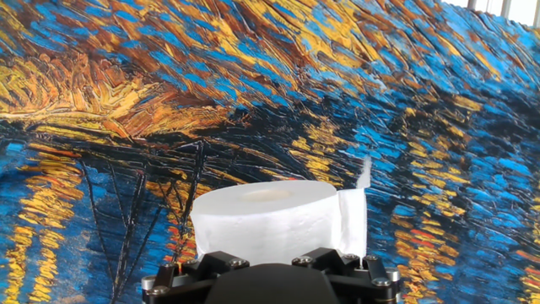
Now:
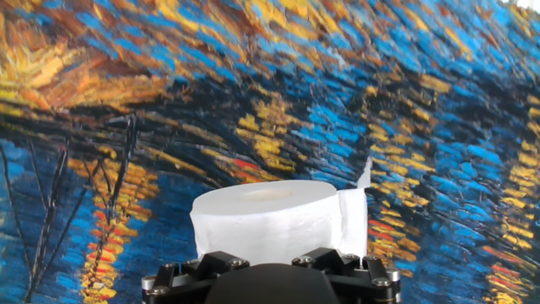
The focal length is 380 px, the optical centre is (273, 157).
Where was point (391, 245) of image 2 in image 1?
[433, 251]
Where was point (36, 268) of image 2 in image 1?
[118, 279]
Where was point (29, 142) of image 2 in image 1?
[111, 167]
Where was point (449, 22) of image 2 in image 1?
[478, 47]
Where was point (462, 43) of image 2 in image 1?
[491, 66]
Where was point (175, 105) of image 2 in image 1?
[236, 131]
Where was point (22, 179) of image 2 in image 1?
[105, 200]
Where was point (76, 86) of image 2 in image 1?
[151, 116]
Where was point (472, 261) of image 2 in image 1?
[507, 264]
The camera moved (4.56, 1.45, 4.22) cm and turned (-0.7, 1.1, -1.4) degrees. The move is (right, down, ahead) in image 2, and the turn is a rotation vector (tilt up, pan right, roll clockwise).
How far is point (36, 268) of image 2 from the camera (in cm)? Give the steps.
Match in image 1: (118, 279)
Lens distortion: small
Corrected for the turn = (118, 279) rotated by (0.7, -1.1, 1.4) degrees = (107, 271)
Disparity in x = 107 - 36 = 71 px
Pixels from centre = 107 - 273 = -166 px
Depth = (focal length * move right - pixels from centre * move ahead) / disparity = (380 * 4.56 - (-166) * 4.22) / 71 = (1732.8 - (-700.52)) / 71 = 2433.32 / 71 = 34.3 cm
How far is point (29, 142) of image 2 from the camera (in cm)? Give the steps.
Match in image 1: (111, 167)
Lens distortion: small
Corrected for the turn = (111, 167) rotated by (0.7, -1.1, 1.4) degrees = (102, 158)
Disparity in x = 102 - 29 = 73 px
Pixels from centre = 102 - 273 = -171 px
Depth = (focal length * move right - pixels from centre * move ahead) / disparity = (380 * 4.56 - (-171) * 4.22) / 73 = (1732.8 - (-721.62)) / 73 = 2454.42 / 73 = 33.6 cm
